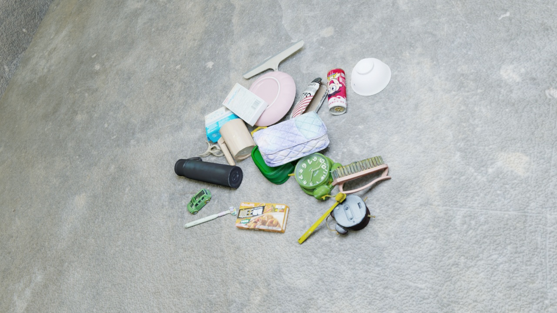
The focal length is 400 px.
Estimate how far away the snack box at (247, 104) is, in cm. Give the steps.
Opposite edges: (228, 93), (261, 115)
True size across the line of sight ~ 12.2 cm
Size in pixels = sqrt((261 - 228)**2 + (115 - 93)**2) = 40 px
Distance = focal length * true size / size in pixels = 400 * 12.2 / 40 = 122.0 cm
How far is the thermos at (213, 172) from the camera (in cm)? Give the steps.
Opposite edges: (175, 164), (242, 178)
True size across the line of sight ~ 22.0 cm
Size in pixels = sqrt((242 - 175)**2 + (178 - 164)**2) = 68 px
Distance = focal length * true size / size in pixels = 400 * 22.0 / 68 = 129.4 cm
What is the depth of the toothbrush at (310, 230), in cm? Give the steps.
Opposite edges: (344, 193), (298, 241)
True size across the line of sight ~ 16.8 cm
Size in pixels = sqrt((344 - 298)**2 + (241 - 193)**2) = 66 px
Distance = focal length * true size / size in pixels = 400 * 16.8 / 66 = 101.8 cm
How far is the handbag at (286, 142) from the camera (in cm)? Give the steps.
Opposite edges: (259, 151), (325, 126)
True size across the line of sight ~ 19.7 cm
Size in pixels = sqrt((325 - 259)**2 + (151 - 126)**2) = 71 px
Distance = focal length * true size / size in pixels = 400 * 19.7 / 71 = 111.0 cm
